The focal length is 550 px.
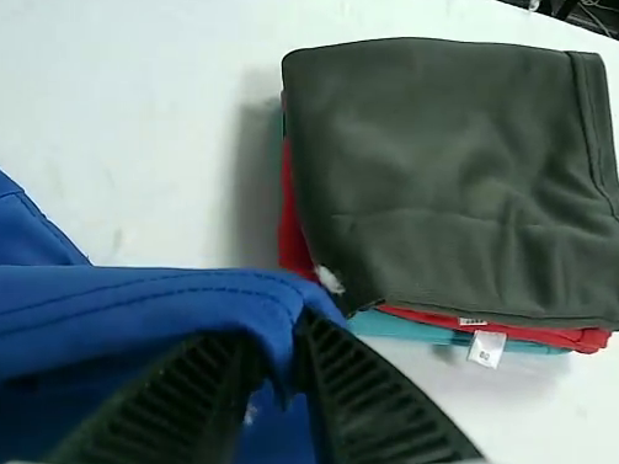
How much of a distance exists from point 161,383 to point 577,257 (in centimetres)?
19.9

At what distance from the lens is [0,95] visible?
26.5cm

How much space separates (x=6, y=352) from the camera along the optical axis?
0.14 m

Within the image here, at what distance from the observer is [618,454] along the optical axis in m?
0.26

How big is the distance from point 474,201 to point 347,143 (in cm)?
6.0

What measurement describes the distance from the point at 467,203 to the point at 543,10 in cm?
166.0

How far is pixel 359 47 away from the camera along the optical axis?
27.6cm

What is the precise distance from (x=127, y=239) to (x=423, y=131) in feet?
0.47

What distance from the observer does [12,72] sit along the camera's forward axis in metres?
0.27

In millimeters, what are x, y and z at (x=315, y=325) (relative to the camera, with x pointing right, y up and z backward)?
(1, -21, -125)

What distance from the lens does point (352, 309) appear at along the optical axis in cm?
19.4

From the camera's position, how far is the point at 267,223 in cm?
27.1

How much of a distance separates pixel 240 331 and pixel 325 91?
16.3 cm

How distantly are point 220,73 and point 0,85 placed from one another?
4.30 inches

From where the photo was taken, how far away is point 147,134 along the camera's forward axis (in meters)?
0.28

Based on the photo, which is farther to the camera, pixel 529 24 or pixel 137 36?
pixel 529 24

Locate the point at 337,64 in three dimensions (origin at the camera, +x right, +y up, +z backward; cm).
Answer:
(1.4, 8.1, -27.0)

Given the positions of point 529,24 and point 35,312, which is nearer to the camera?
point 35,312

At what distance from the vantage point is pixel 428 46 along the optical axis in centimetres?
28.0

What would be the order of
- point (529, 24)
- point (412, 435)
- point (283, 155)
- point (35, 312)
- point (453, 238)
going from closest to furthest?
point (412, 435) → point (35, 312) → point (453, 238) → point (283, 155) → point (529, 24)

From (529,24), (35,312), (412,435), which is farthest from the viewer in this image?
(529,24)

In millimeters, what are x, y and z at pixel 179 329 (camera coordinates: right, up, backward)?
(-31, -23, -130)

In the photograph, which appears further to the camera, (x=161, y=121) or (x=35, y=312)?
(x=161, y=121)
